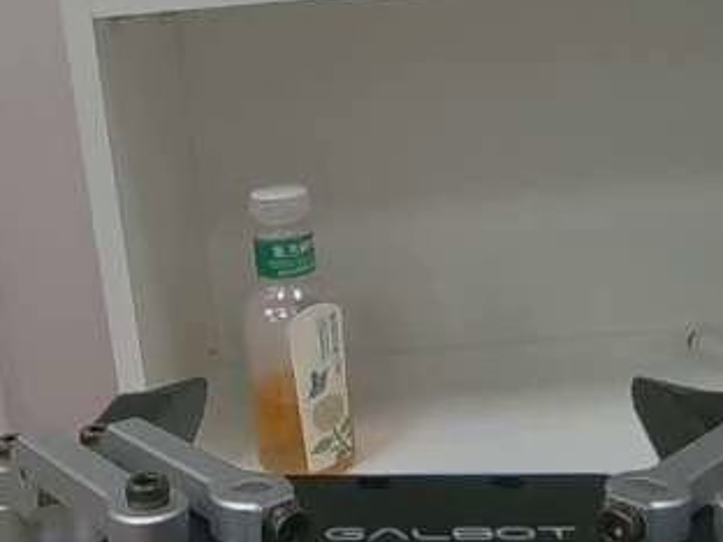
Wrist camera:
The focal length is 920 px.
Q1. Camera distance of pixel x=640, y=230? No need to be exact. Spell it out.
A1. Thirty-two inches

Q2. In the actual world, pixel x=640, y=230 is how far from pixel x=487, y=434? No need to be exact. Spell it out.
A2. Ten inches

Q3. Tell me how much more distant pixel x=395, y=24 is than pixel x=316, y=434. No need to be exact. Spell it out.
A3. Five inches

Q4. How far is pixel x=318, y=100 from where the picture was taken? No need to be exact. Spell it out.
A4. Thirty-one inches

Q5. Figure out whether pixel x=404, y=304 or pixel x=487, y=434 is nearer the camera.
A5. Pixel x=487, y=434

Q6. Kindly provide the distance between pixel x=395, y=24 and pixel x=339, y=56. No need to be exact. Spell it out.
A6. Two inches

